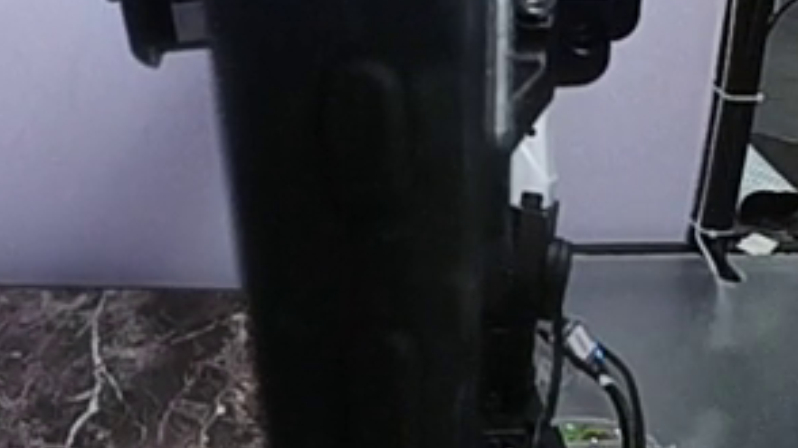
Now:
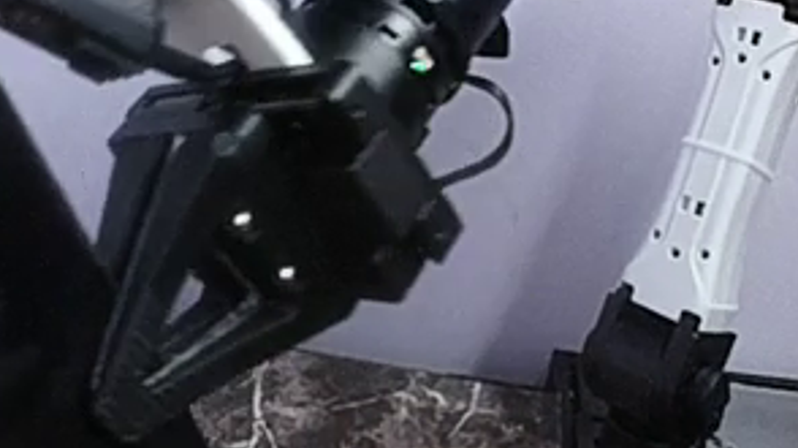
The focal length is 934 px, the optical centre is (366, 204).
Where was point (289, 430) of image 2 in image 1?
[130, 372]
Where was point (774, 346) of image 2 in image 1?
[608, 211]
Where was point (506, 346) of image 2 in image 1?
hidden
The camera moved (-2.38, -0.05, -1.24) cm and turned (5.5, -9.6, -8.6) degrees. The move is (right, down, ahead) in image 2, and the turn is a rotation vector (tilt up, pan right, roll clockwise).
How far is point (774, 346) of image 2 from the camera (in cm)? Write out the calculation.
Same point in image 1: (608, 211)
Lens distortion: too large to triangulate
Estimated depth ~ 77.6 cm
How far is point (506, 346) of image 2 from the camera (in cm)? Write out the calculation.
Same point in image 1: hidden, so can't triangulate
Estimated depth ~ 81.2 cm
